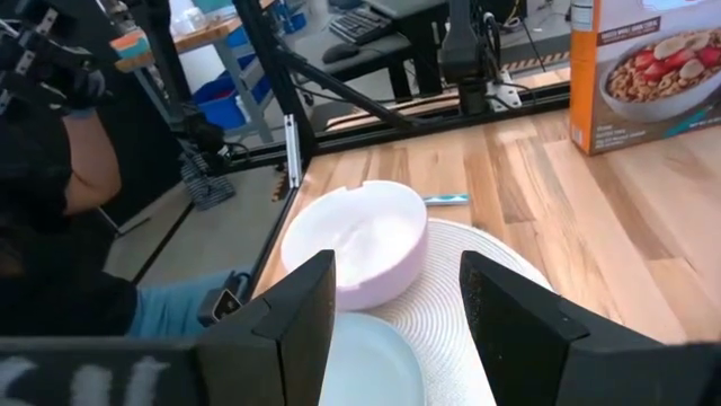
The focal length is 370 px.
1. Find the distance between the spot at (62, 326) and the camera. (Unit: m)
0.629 metres.
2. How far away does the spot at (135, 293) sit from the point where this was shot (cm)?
78.9 centimetres.
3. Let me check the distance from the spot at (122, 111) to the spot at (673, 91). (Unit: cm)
324.6 centimetres.
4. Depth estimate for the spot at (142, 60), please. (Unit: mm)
2375 millimetres.
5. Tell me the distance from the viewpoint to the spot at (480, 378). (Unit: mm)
357 millimetres.
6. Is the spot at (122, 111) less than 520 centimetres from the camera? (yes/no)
Yes.
